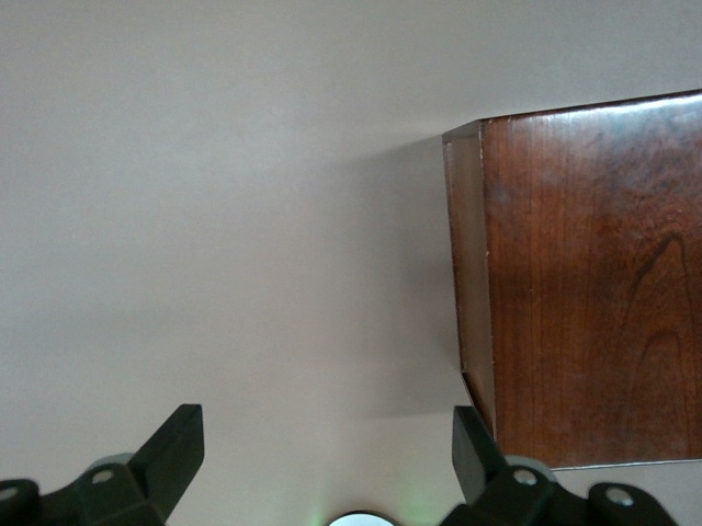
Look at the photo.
Prompt: The wooden box at [576, 202]: how far in front of the fingers, along the direction the hand points? Round it.
Response: 20 cm along the approach axis.

Prompt: To get my fingers lined up with the wooden box at [576, 202], which way and how far do I move sideways? Round it.
Response: 20 cm to the right to line up with the wooden box at [576, 202].

Prompt: In the wrist-mounted camera's picture, how far above or below the tool's aim does the wooden box at [576, 202] appear? Round it.
Response: 10 cm up in the tool frame.

